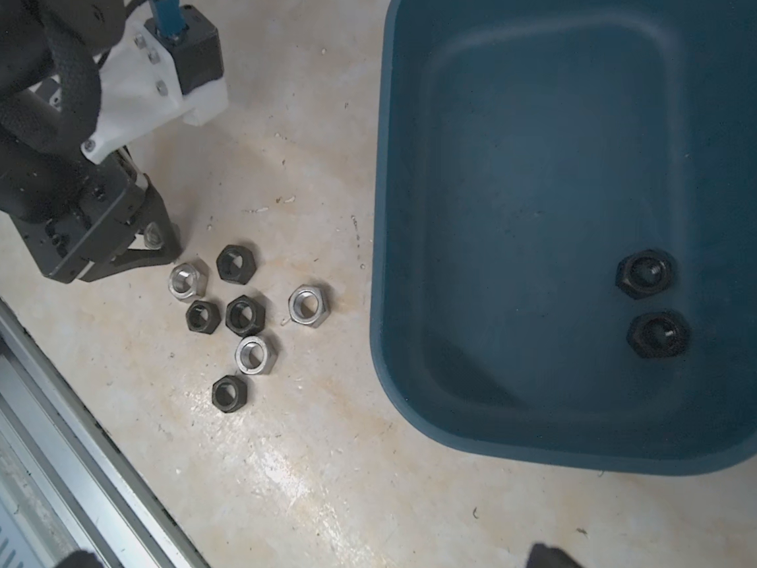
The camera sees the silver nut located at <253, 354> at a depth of 300 mm.
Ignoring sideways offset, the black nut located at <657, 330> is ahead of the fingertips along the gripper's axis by 132 mm.
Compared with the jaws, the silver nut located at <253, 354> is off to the left.
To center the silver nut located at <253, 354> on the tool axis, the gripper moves 46 mm to the left and 74 mm down.
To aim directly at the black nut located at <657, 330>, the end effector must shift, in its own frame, down.
